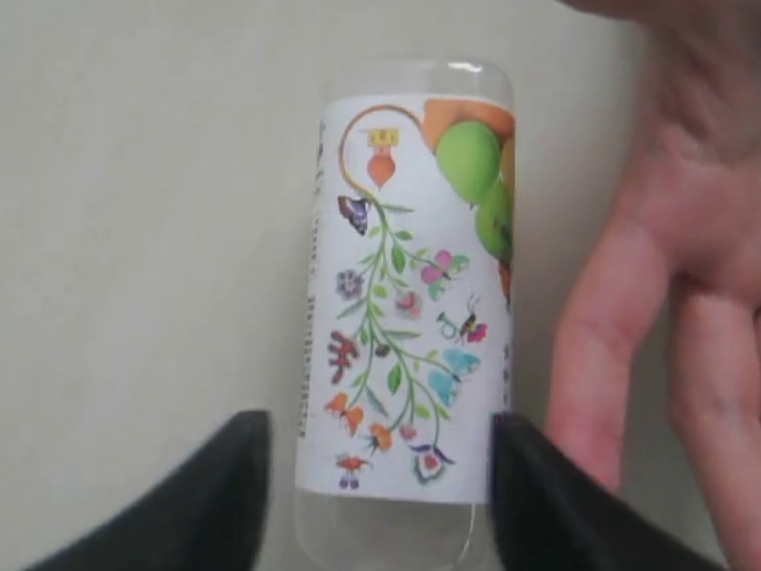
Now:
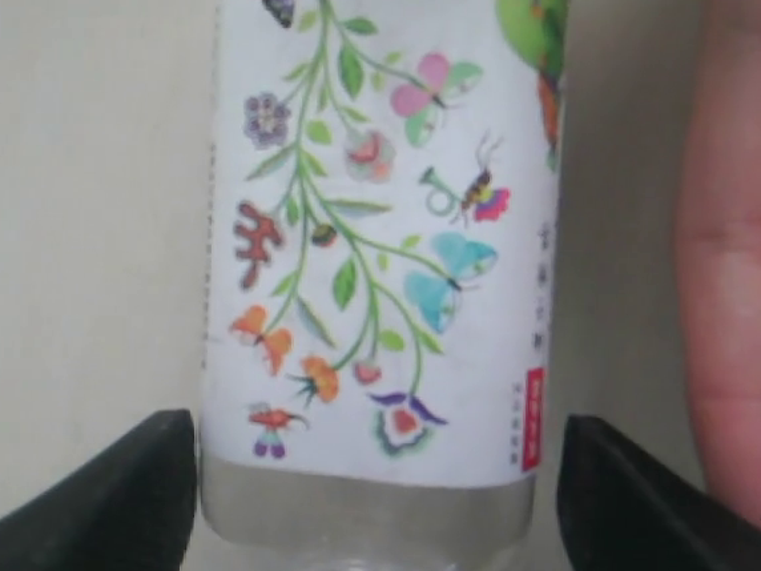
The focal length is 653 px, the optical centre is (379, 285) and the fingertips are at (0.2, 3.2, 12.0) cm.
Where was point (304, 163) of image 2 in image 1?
[371, 309]
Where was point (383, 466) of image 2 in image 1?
[418, 491]
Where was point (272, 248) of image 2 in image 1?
[351, 358]
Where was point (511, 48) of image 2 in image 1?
[484, 248]
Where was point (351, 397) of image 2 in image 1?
[399, 448]
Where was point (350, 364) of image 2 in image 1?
[398, 427]
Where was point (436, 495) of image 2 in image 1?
[449, 511]
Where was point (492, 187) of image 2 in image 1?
[476, 323]
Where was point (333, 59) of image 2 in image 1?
[388, 252]
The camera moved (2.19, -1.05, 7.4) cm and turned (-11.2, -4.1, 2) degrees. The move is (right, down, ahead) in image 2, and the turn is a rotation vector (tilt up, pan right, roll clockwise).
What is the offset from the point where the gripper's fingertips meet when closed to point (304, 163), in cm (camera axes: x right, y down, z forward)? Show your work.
Match in image 1: (371, 309)
Lens distortion: small
With the camera's turn undone = (371, 309) rotated by (11.2, 4.1, -2) degrees = (417, 180)
Disparity in x = 417 − 304 = 113 px
Pixels from centre = 417 − 379 = 38 px
Depth = (focal length × move right − pixels from centre × move ahead) / disparity = (653 × 2.19 − 38 × 7.4) / 113 = (1430.07 − 281.2) / 113 = 1148.87 / 113 = 10.2 cm
Right of the camera = (x − centre x) × depth / focal length = (304 − 379) × 10.2 / 653 = -1.2 cm
Down from the camera = (y − centre y) × depth / focal length = (163 − 285) × 10.2 / 653 = -1.9 cm
From the fingertips = (right, down, depth) − fingertips = (-1.2, -1.9, 10.2) − (0.2, 3.2, 12.0) = (-1.4, -5.1, -1.8) cm
Between the fingers? no
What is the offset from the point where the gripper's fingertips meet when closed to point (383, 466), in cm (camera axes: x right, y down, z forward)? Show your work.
Match in image 1: (418, 491)
Lens distortion: small
With the camera's turn undone = (418, 491) rotated by (11.2, 4.1, -2) degrees = (468, 356)
Disparity in y = 356 − 466 = -110 px
Pixels from centre = 356 − 285 = 71 px
Depth = (focal length × move down − pixels from centre × move ahead) / disparity = (653 × (-1.05) − 71 × 7.4) / (-110) = (-685.65 − 525.4) / (-110) = -1211.05 / (-110) = 11.0 cm
Right of the camera = (x − centre x) × depth / focal length = (383 − 379) × 11.0 / 653 = 0.1 cm
Down from the camera = (y − centre y) × depth / focal length = (466 − 285) × 11.0 / 653 = 3.0 cm
From the fingertips = (right, down, depth) − fingertips = (0.1, 3.0, 11.0) − (0.2, 3.2, 12.0) = (-0.1, -0.2, -1.0) cm
Between the fingers? yes
